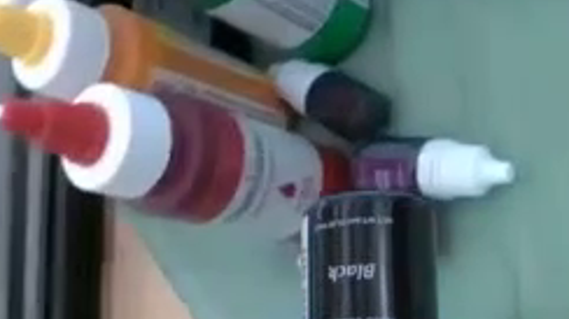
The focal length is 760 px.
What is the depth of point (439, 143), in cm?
22.0
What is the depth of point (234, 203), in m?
0.207
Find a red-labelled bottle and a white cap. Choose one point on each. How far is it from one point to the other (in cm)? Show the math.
Red-labelled bottle: pixel (204, 166), depth ≈ 19.6 cm
White cap: pixel (122, 175), depth ≈ 18.3 cm
Difference in the image plane ≈ 1.8 cm
Depth difference = 19.6 - 18.3 = 1.3 cm
Total distance = √(difference in the image plane² + depth difference²) = √(1.8² + 1.3²) = 2.2 cm
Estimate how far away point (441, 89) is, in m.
0.237
